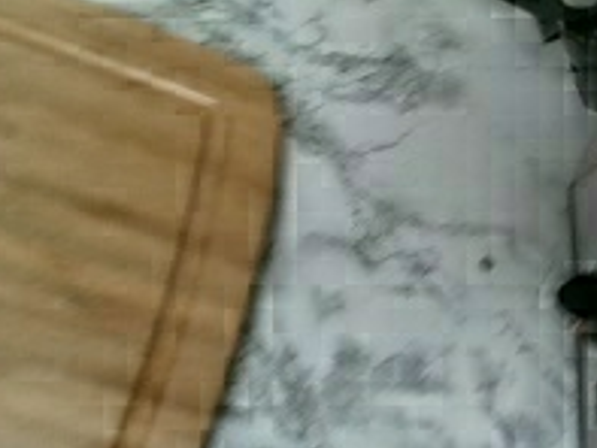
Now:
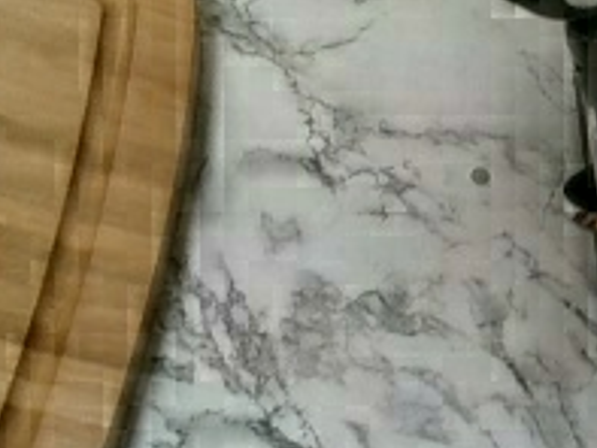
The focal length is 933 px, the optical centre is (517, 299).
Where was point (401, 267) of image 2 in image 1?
[419, 337]
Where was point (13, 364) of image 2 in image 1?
[122, 412]
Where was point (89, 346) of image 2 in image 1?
[182, 400]
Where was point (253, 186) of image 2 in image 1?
[309, 264]
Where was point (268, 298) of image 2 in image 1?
[314, 358]
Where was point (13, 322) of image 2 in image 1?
[124, 378]
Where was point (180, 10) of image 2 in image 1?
[263, 127]
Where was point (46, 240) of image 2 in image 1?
[152, 310]
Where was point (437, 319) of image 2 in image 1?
[444, 382]
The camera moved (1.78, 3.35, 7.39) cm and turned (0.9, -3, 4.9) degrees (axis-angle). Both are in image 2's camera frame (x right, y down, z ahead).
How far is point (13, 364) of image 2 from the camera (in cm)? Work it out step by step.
In image 1: (122, 412)
Lens distortion: small
Without the rotation = (122, 412) rotated by (-0.9, 3, -4.9) degrees = (189, 455)
Shift in x = 189 − 13 = 176 px
Pixels from centre = 189 − 517 = -328 px
Depth = (focal length × move right − pixels from centre × move ahead) / shift = (933 × 1.78 − (-328) × 7.39) / 176 = (1660.74 − (-2423.92)) / 176 = 4084.66 / 176 = 23.2 cm
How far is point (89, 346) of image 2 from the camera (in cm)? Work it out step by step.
In image 1: (182, 400)
Lens distortion: small
Without the rotation = (182, 400) rotated by (-0.9, 3, -4.9) degrees = (246, 439)
Shift in x = 246 − 89 = 157 px
Pixels from centre = 246 − 517 = -271 px
Depth = (focal length × move right − pixels from centre × move ahead) / shift = (933 × 1.78 − (-271) × 7.39) / 157 = (1660.74 − (-2002.69)) / 157 = 3663.43 / 157 = 23.3 cm
